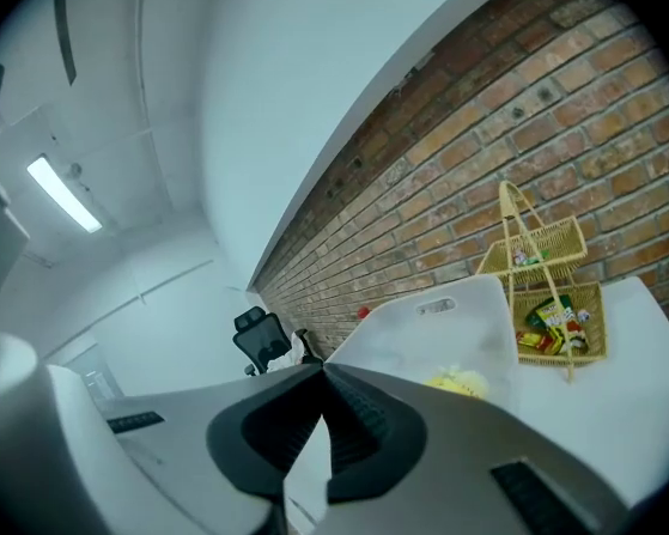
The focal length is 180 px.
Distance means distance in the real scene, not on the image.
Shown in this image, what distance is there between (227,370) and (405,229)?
2589mm

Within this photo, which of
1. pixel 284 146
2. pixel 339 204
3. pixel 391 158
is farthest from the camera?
pixel 339 204

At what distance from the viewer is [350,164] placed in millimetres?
569

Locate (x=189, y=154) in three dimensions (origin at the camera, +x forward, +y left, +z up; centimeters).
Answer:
(147.2, 159.2, 126.3)

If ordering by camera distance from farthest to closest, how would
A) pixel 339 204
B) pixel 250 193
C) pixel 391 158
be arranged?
pixel 250 193 → pixel 339 204 → pixel 391 158

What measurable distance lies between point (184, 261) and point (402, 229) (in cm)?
271.0

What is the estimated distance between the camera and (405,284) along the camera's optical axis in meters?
0.629

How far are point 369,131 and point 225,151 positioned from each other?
3.195 ft

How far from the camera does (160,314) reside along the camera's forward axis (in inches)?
67.99

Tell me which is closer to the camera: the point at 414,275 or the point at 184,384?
the point at 414,275

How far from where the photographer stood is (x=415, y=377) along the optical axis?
352mm

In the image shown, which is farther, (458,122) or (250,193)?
(250,193)

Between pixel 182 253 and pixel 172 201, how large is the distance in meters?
0.752

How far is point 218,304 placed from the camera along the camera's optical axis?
6.957 ft

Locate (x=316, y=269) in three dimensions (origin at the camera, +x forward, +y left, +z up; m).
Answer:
(1.023, 0.102, -0.014)

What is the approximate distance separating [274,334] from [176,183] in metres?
2.220

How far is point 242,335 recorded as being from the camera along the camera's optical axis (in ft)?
4.854

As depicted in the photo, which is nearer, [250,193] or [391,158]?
[391,158]

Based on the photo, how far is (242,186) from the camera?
943 mm

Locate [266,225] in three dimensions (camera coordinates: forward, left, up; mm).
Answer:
(934, 372, 231)

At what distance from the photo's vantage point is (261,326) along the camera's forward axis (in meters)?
1.588

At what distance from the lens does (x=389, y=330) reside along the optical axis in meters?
0.368

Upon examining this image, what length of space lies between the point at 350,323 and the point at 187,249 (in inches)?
97.24
